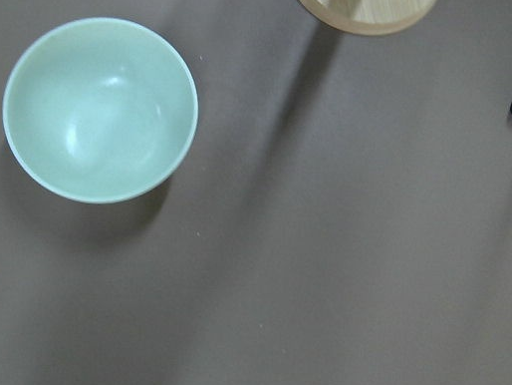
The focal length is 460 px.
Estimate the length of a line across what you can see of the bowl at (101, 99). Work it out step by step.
Actual size ≈ 13.5 cm
Edge pixels: (3, 110), (197, 110)
Size in the image = 197 - 3 = 194 px
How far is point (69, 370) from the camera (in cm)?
33.4
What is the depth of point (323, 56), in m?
0.404
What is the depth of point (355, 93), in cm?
39.8
